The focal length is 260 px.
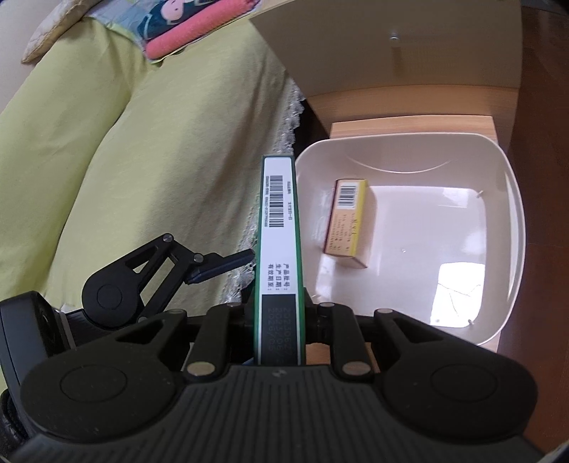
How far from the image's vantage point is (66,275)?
1.575ft

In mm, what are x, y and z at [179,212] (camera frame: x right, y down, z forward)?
(-165, -28, 416)

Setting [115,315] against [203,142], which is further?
[203,142]

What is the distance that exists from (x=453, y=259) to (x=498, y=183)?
0.402 ft

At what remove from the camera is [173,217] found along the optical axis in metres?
0.410

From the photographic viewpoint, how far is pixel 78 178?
2.299 feet

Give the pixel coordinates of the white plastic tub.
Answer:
(505, 199)

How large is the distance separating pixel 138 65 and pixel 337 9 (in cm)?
94.0

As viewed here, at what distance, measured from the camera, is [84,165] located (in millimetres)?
716

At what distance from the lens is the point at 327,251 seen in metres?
0.338

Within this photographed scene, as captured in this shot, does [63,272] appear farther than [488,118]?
Yes

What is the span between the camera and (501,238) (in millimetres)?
229

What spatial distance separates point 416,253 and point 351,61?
0.314 m

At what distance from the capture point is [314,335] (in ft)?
0.305

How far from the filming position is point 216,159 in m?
0.467

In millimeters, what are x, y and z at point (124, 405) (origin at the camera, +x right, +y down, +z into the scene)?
(-33, 37, 40)

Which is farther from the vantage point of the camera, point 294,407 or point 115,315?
point 115,315

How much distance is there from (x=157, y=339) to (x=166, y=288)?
0.346 feet
